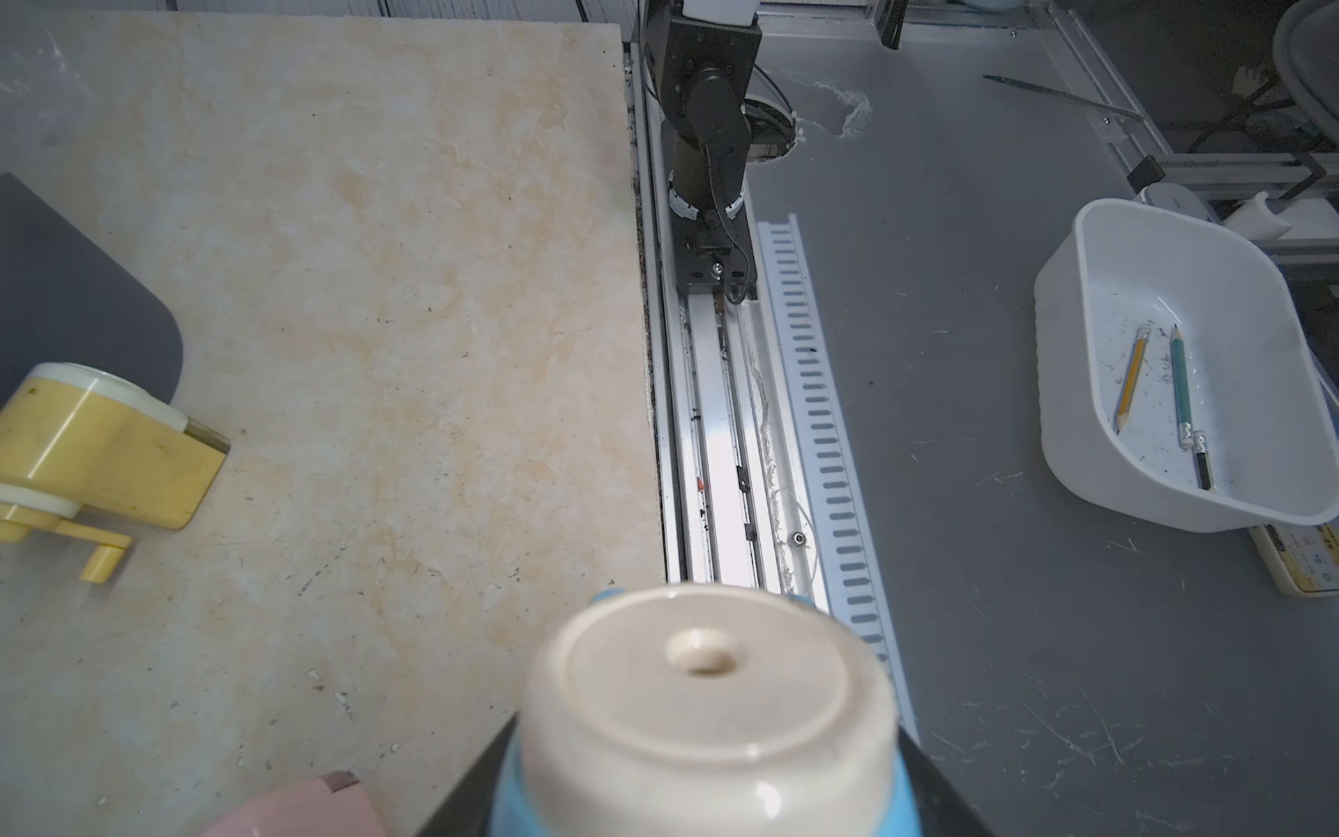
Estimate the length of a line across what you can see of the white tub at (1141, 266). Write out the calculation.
Real span ≈ 24.6 cm
Edges: (1179, 214), (1194, 531)
Span in the image = √((1194 - 1179)² + (531 - 214)²) = 317 px
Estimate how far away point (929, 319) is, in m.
0.40
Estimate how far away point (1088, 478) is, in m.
0.33
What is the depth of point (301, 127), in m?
0.43
